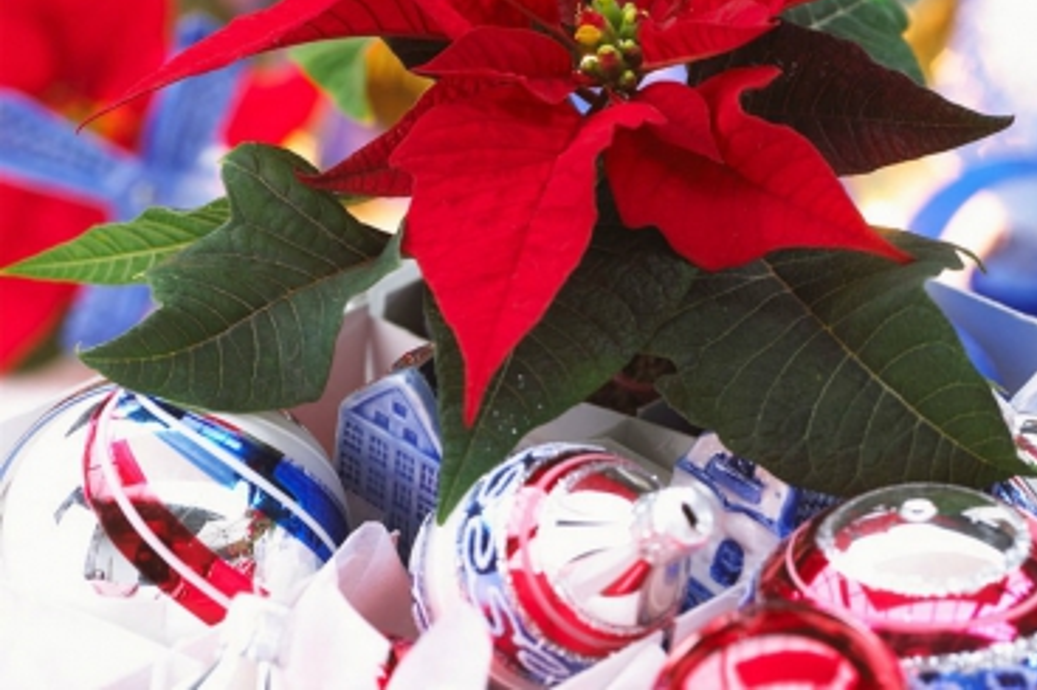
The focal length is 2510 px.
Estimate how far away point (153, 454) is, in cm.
60.8
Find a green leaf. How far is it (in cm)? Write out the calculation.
Position in the image: (835, 373)
Endpoints: (672, 319), (1007, 429)
Size in pixels = √((1007 − 672)² + (429 − 319)²) = 353 px
Real size ≈ 8.4 cm
Depth = focal length × real size / size in pixels = 2510 × 8.4 / 353 = 59.7 cm
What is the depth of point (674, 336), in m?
0.605
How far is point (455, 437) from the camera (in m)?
0.563
